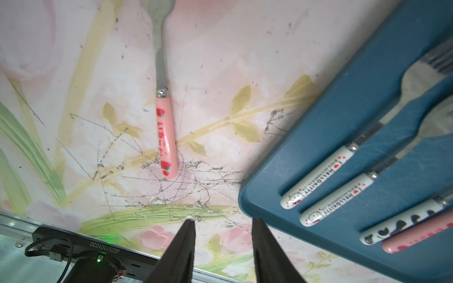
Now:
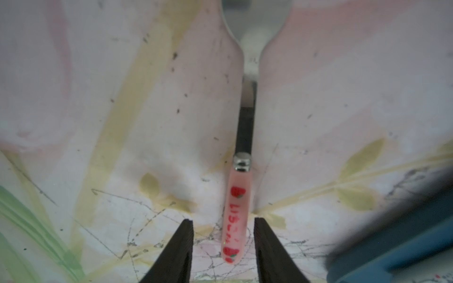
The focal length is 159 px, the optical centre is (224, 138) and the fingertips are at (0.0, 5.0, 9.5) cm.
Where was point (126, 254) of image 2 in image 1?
[97, 175]
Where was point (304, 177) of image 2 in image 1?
[208, 112]
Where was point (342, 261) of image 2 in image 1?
[245, 182]
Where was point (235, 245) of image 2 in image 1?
[166, 159]
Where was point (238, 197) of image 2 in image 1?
[160, 116]
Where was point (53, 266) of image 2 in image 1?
[41, 185]
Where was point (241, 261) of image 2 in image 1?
[181, 185]
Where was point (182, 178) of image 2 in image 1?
[130, 108]
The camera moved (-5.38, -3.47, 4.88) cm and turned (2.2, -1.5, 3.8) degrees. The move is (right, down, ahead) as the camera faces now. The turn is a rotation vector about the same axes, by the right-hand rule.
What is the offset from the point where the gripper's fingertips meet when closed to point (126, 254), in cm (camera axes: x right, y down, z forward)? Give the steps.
Same point in image 1: (97, 175)
Lens distortion: small
Corrected for the turn = (97, 175) rotated by (-2.2, 1.5, -3.8) degrees = (105, 189)
Parallax in y = 189 − 254 = -65 px
Pixels from centre = 189 − 138 = 51 px
Depth = (focal length × move down − pixels from centre × move ahead) ÷ parallax = (159 × (-3.47) − 51 × 4.88) ÷ (-65) = (-551.73 − 248.88) ÷ (-65) = -800.61 ÷ (-65) = 12.3 cm
Right of the camera ≈ -7.6 cm
Down from the camera ≈ 8.4 cm
From the fingertips = (right, down, depth) − fingertips = (-7.6, 8.4, 12.3) − (0.0, 5.0, 9.5) = (-7.6, 3.4, 2.8) cm
Would the fingertips close on that exact spot? no
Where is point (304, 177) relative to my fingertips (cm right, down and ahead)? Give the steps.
Same point in image 1: (208, 112)
Lens distortion: small
Corrected for the turn = (208, 112) rotated by (-2.2, 1.5, -3.8) degrees = (211, 119)
Parallax in x = 211 − 304 = -93 px
Pixels from centre = 211 − 224 = -13 px
Depth = (focal length × move right − pixels from centre × move ahead) ÷ parallax = (159 × (-5.38) − (-13) × 4.88) ÷ (-93) = (-855.42 − (-63.44)) ÷ (-93) = -791.98 ÷ (-93) = 8.5 cm
Right of the camera = (x − centre x) × depth ÷ focal length = (304 − 224) × 8.5 ÷ 159 = 4.3 cm
Down from the camera = (y − centre y) × depth ÷ focal length = (177 − 138) × 8.5 ÷ 159 = 2.1 cm
From the fingertips = (right, down, depth) − fingertips = (4.3, 2.1, 8.5) − (0.0, 5.0, 9.5) = (4.3, -2.9, -1.0) cm
Would the fingertips close on that exact spot? no
